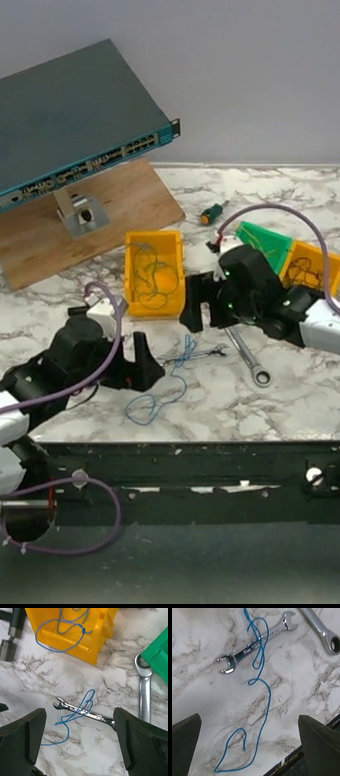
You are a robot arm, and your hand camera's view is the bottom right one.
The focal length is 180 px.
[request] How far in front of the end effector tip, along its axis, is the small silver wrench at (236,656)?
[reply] 10 cm
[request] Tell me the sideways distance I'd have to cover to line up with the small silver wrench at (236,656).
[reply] left 2 cm
